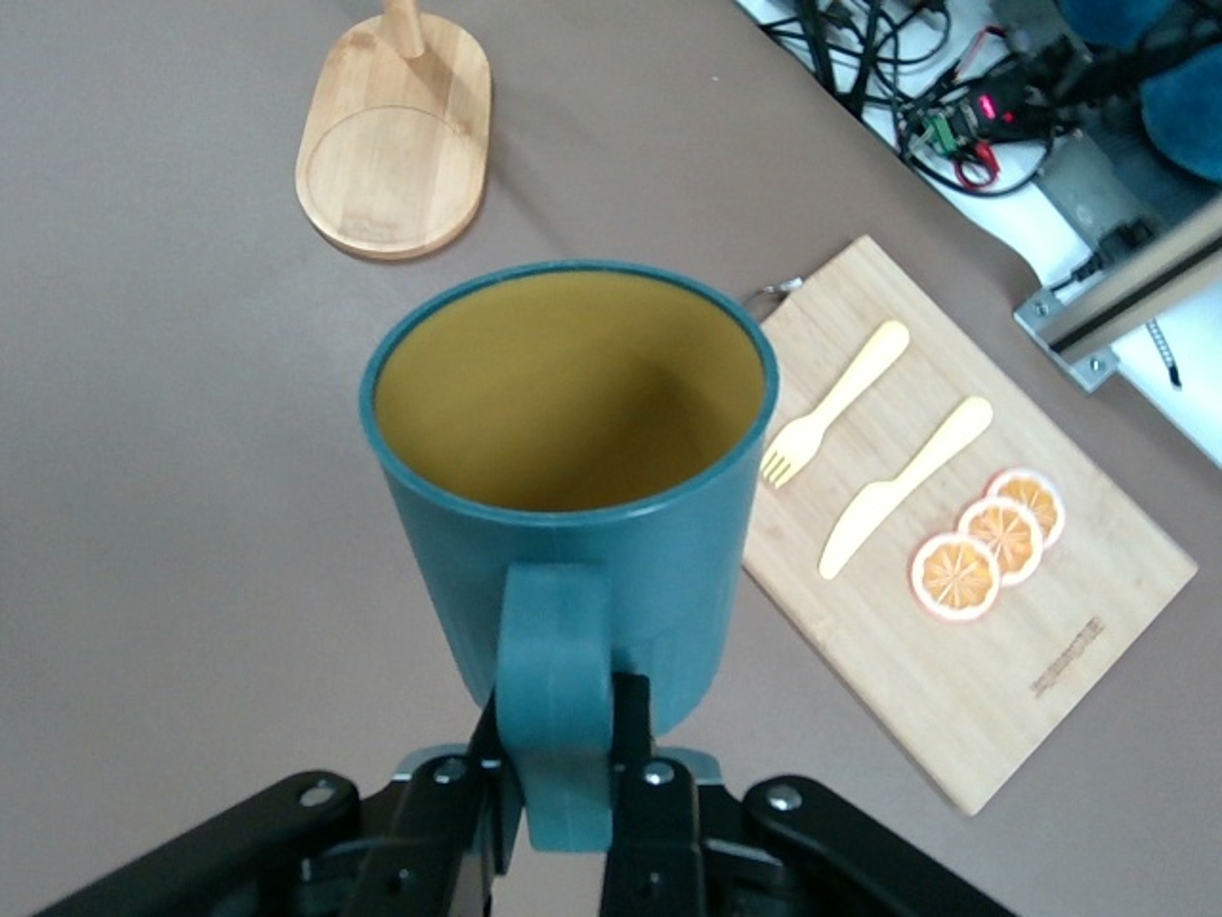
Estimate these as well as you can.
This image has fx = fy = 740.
- the cup end-to-end length: 10.8 cm
- breadth of the cup: 6.8 cm
